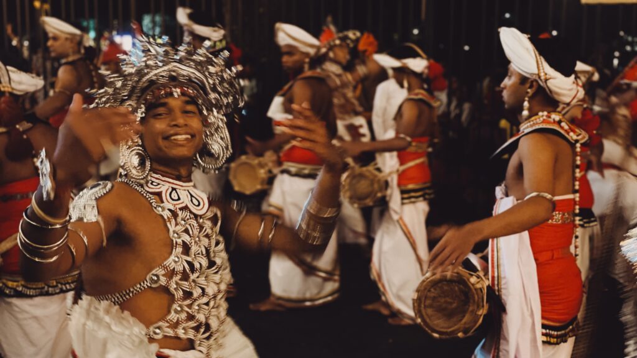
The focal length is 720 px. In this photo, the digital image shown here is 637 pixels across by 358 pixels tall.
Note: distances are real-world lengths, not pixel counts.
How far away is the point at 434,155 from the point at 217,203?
576 centimetres

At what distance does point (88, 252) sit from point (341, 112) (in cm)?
509

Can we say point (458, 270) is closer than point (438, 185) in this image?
Yes

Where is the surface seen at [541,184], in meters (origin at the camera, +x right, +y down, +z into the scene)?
(0.96, 0.02, 3.11)

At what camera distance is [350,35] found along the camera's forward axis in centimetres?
726

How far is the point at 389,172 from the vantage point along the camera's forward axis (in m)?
6.05

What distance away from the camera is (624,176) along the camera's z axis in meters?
2.82

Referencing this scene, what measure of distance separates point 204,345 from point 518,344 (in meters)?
1.47

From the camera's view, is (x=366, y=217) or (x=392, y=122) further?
(x=366, y=217)

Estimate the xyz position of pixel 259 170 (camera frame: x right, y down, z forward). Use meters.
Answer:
(-0.53, -0.08, 6.58)

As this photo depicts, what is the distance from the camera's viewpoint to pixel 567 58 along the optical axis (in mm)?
3443

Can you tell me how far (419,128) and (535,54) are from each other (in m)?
2.52

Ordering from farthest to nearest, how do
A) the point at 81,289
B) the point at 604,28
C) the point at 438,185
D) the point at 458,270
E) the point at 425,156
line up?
1. the point at 604,28
2. the point at 438,185
3. the point at 425,156
4. the point at 458,270
5. the point at 81,289

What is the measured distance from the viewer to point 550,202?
9.91 feet

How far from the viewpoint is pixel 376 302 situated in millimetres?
6301

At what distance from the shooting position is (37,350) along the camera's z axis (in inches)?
158

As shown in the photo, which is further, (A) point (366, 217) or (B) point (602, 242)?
(A) point (366, 217)

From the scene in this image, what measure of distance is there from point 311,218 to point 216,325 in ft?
1.69

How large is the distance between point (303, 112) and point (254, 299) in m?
4.28

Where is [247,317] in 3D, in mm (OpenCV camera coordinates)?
(-588, 1143, 5984)

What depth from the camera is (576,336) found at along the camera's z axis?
3.47m

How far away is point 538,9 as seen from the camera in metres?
9.37

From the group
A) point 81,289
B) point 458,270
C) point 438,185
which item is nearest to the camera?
point 81,289
